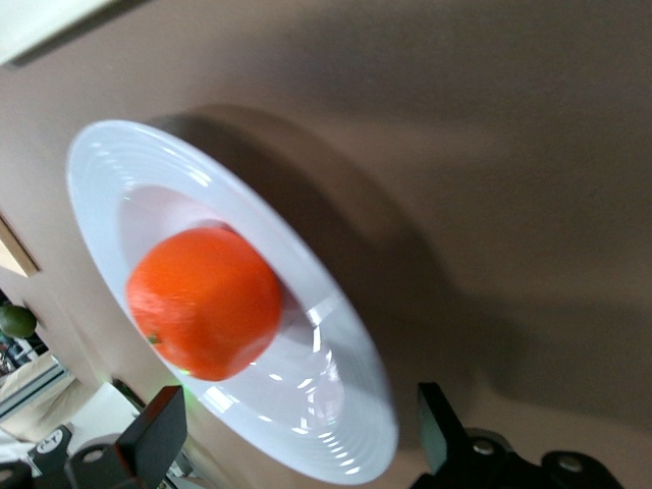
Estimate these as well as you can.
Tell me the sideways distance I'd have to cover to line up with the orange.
About 39 mm to the left.
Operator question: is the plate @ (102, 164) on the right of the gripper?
no
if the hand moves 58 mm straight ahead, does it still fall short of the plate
no
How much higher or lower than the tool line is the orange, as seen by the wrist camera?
38 mm up in the tool frame.
